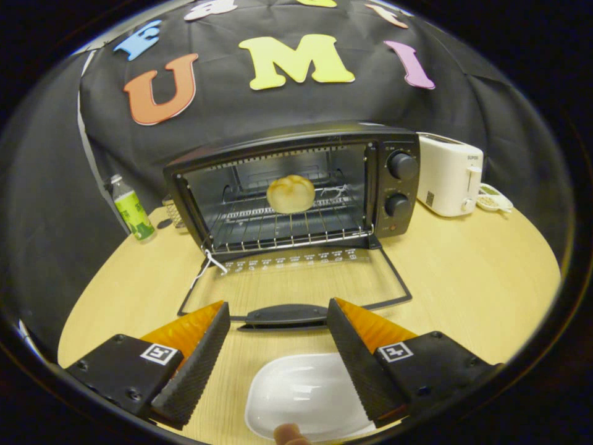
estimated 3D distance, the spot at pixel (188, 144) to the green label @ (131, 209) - 31.0 cm
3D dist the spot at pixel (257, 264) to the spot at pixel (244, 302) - 8.0 cm
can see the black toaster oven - true
